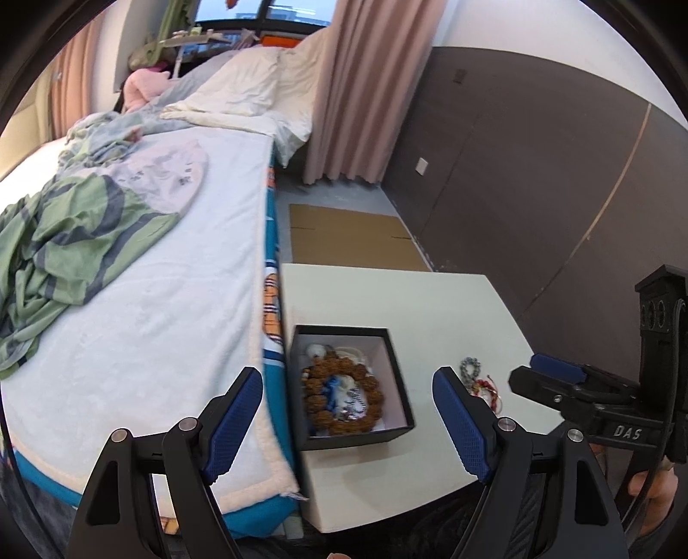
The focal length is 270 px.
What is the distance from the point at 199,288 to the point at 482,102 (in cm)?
132.6

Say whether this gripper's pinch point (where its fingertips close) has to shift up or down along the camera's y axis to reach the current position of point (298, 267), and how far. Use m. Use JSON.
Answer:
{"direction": "up", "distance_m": 0.084}

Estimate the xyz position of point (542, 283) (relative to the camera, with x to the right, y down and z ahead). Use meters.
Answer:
(0.655, -0.053, 0.703)

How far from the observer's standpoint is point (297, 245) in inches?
45.86

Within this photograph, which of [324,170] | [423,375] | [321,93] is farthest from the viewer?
[324,170]

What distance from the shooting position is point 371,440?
23.2cm

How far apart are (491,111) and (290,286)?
116.6 centimetres

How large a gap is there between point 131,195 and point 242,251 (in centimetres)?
27.9

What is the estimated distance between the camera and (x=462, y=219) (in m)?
1.087

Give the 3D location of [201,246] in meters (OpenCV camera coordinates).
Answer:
(-0.232, -0.085, 0.377)

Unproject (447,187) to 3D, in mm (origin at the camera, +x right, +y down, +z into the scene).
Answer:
(506, -553, 1164)

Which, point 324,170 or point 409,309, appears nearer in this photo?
point 409,309

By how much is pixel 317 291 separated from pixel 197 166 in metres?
0.495

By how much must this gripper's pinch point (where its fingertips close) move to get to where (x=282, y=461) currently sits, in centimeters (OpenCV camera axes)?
(-6.0, 12.0, 8.3)

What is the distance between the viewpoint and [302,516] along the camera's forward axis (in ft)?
0.668

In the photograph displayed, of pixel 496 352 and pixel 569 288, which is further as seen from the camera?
pixel 569 288

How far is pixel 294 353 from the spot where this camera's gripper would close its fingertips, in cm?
12.8

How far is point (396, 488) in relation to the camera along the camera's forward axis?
8.67 inches

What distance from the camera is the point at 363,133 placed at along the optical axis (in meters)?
1.431

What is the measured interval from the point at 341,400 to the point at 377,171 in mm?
1752

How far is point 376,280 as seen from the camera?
434mm

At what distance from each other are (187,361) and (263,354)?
92mm

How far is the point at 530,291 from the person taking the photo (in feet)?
2.458

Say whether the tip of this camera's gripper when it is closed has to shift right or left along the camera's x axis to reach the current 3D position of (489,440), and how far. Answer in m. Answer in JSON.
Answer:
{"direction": "right", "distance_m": 0.045}

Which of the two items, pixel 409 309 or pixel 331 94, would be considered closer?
pixel 409 309

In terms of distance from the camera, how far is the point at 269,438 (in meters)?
0.227

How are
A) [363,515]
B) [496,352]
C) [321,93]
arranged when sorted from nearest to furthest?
[363,515] → [496,352] → [321,93]
